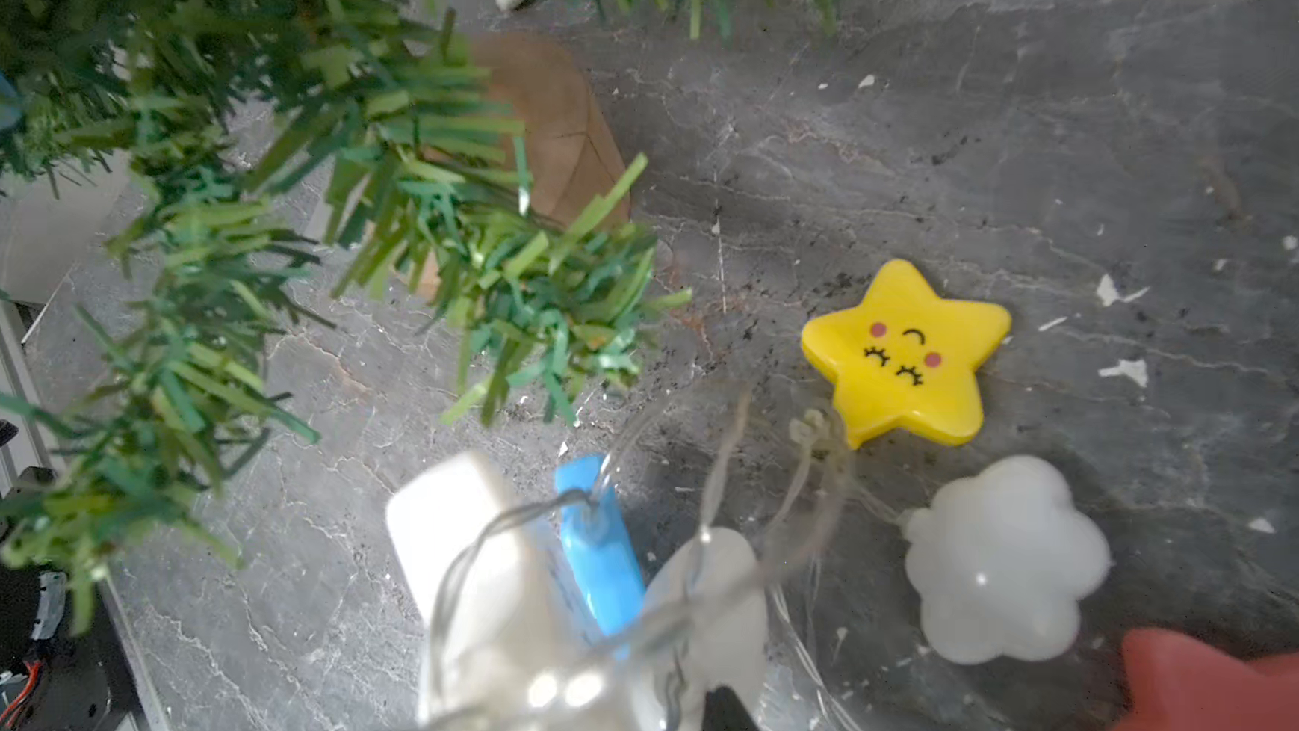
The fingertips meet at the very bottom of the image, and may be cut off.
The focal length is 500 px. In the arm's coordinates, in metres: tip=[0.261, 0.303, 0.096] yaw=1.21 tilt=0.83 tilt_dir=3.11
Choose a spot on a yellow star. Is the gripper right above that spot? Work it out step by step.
Yellow star: pixel (901, 350)
Going straight down, the gripper lands at: (706, 658)
Offset right in the picture ≈ 0.069 m
Offset up in the picture ≈ 0.088 m
Picture right, in the arm's axes = (cos(yaw), sin(yaw)) = (cos(1.21), sin(1.21)) = (0.353, 0.936)
Picture up, in the arm's axes = (-sin(yaw), cos(yaw)) = (-0.936, 0.353)
Move = offset right × picture right + offset up × picture up = 0.069 × (0.353, 0.936) + 0.088 × (-0.936, 0.353) = (-0.058, 0.096) m
Goal = tip + move = (0.261, 0.303) + (-0.058, 0.096) = (0.203, 0.399) m
Length of the move = √((-0.058)² + 0.096²) = 0.112 m
Lined up (within 0.02 m)? 0.112 ≥ 0.02, so no
